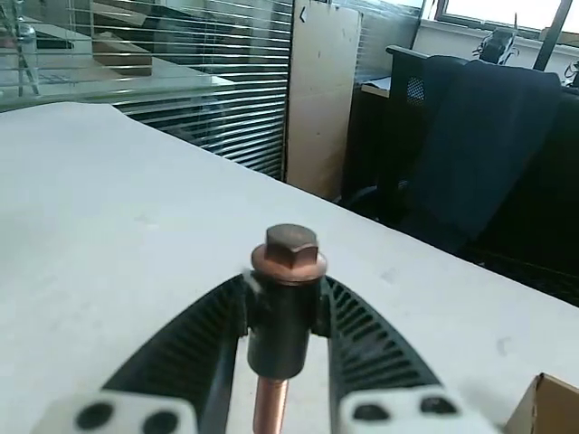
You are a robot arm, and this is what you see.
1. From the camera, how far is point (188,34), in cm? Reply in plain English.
The z-distance from the camera to point (188,34) is 88.2 centimeters.
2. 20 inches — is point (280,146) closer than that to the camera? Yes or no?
no
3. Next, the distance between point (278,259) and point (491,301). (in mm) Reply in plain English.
Point (278,259) and point (491,301) are 334 millimeters apart.
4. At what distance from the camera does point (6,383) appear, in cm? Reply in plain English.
In camera coordinates, point (6,383) has a depth of 23.4 centimeters.
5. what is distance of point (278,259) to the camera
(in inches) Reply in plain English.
The estimated depth of point (278,259) from the camera is 4.6 inches.
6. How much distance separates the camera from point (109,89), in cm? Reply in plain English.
Point (109,89) sits 78.8 centimeters from the camera.
